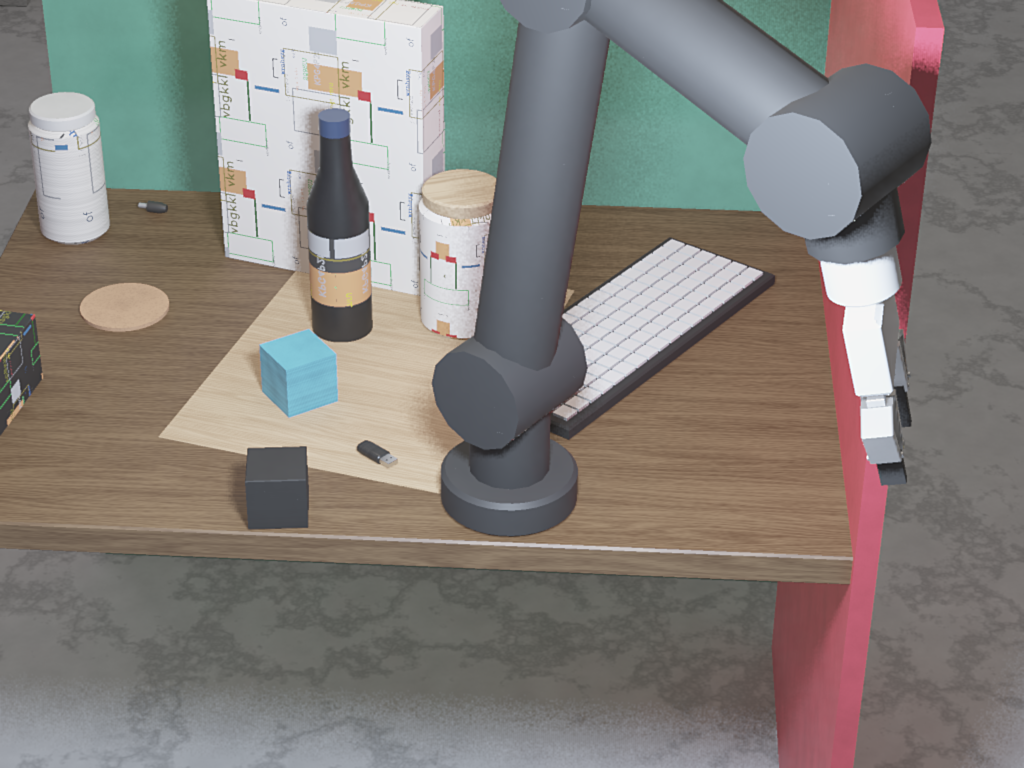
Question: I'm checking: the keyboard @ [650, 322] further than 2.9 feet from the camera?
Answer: Yep.

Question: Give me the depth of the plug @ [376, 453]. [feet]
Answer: 6.5 feet.

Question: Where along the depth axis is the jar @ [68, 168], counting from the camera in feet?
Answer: 7.4 feet.

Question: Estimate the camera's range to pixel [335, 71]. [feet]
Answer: 7.0 feet.

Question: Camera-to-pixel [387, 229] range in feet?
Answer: 7.2 feet.

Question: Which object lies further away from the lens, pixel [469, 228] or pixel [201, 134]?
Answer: Pixel [201, 134].

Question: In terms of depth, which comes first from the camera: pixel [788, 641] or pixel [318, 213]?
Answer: Pixel [318, 213].

